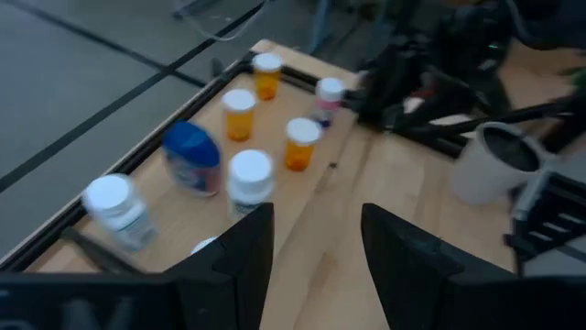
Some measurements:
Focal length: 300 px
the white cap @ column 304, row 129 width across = 4.5 cm
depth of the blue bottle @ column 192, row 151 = 31.6 cm
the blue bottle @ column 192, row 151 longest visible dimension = 9.5 cm
